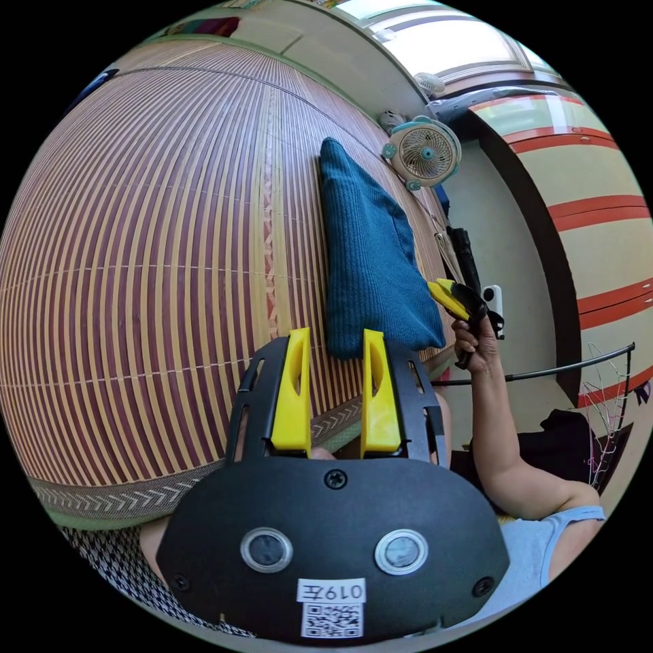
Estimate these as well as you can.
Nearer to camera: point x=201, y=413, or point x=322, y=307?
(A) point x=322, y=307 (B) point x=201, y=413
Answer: B
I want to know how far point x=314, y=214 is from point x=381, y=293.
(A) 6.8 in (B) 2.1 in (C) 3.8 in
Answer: A
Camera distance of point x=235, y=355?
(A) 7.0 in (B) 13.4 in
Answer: A
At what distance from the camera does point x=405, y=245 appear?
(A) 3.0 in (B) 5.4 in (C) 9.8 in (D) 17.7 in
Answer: D
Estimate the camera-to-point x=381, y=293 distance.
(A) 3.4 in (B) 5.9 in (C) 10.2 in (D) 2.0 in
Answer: C
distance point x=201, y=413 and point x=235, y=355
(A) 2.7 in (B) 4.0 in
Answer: A
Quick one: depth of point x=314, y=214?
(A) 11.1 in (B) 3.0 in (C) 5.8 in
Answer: A
